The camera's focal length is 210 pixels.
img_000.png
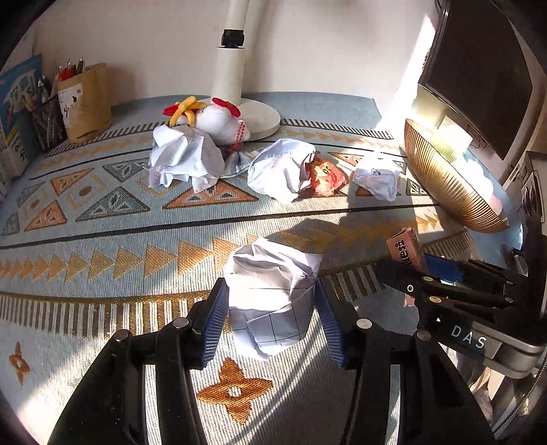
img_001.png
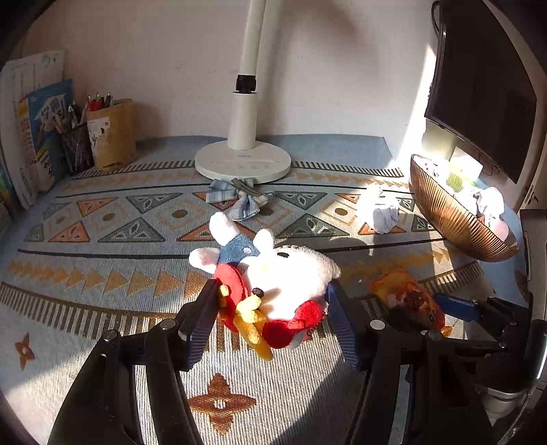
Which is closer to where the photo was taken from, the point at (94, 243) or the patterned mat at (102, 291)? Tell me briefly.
The closer one is the patterned mat at (102, 291).

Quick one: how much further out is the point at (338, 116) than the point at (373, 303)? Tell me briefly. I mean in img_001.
Estimated 8.9 inches.

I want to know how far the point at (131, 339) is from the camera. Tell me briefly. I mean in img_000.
The camera is 2.5 inches from the point at (131, 339).

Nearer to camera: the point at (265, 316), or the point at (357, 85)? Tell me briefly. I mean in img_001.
Looks like the point at (265, 316).

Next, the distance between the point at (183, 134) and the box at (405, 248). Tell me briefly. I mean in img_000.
Around 7.3 inches.

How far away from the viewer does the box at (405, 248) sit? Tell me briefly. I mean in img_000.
It's 5.2 inches away.

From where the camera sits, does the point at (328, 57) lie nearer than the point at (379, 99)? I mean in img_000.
yes

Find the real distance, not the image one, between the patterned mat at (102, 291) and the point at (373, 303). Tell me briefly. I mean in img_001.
Straight line: 9.4 inches.

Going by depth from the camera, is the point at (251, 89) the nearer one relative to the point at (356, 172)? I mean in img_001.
yes

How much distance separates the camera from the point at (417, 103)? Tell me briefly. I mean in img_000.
About 15.6 inches.

